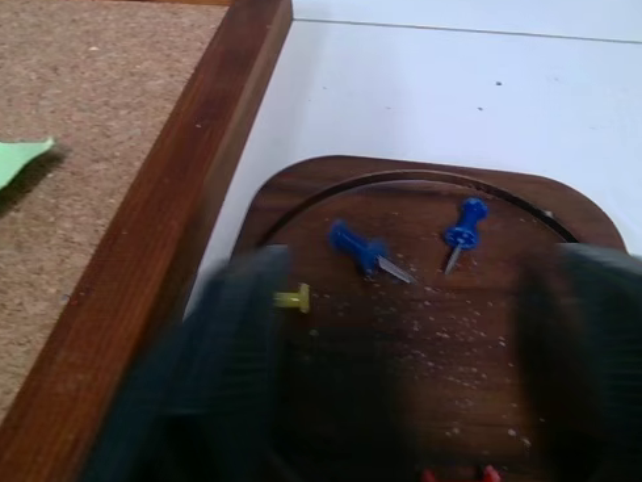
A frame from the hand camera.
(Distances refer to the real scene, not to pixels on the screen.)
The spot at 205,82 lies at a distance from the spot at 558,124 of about 5 in.
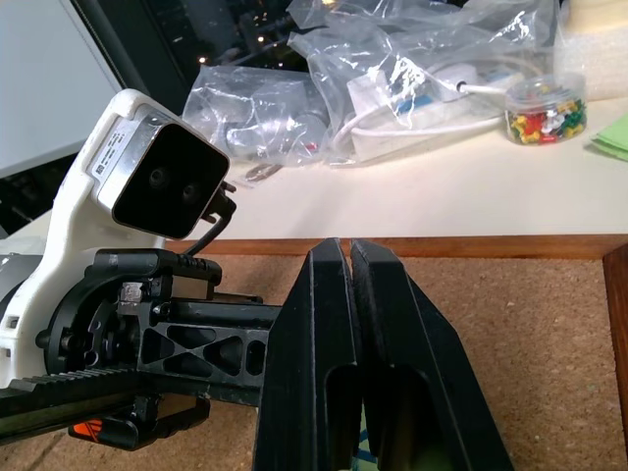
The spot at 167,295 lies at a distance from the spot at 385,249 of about 3 in.
